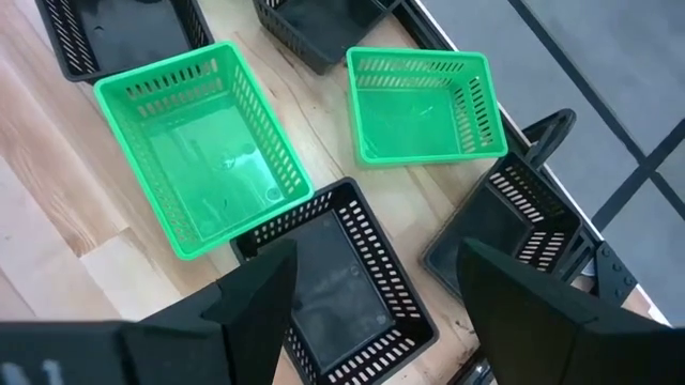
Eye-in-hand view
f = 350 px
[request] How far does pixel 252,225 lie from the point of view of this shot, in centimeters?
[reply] I'd estimate 26.5 cm.
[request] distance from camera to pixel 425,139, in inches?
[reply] Estimated at 15.0 in.
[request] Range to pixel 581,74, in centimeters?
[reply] It's 174.1 cm away.
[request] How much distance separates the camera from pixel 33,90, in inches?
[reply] Estimated at 11.7 in.
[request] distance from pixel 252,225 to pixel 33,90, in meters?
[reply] 0.232 m
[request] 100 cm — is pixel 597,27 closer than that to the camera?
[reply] No
